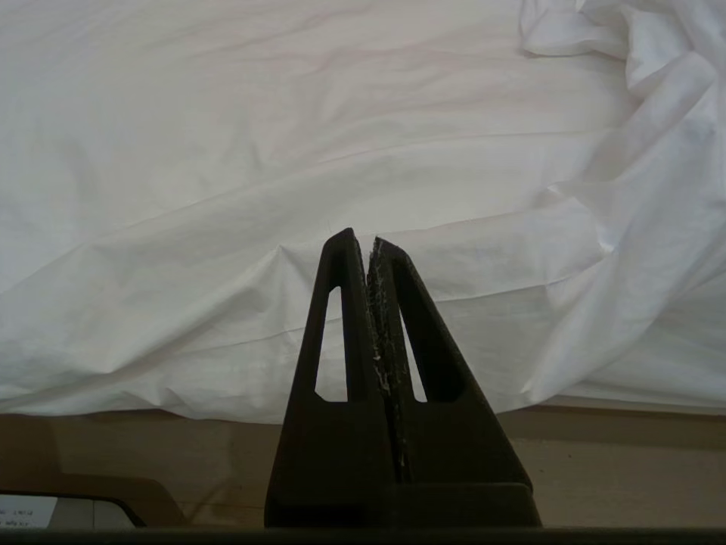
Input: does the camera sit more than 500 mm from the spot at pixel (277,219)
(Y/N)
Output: N.
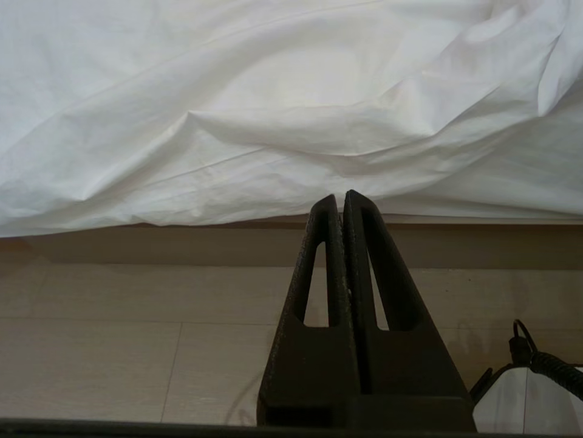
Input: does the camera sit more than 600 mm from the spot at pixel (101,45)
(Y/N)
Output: N.
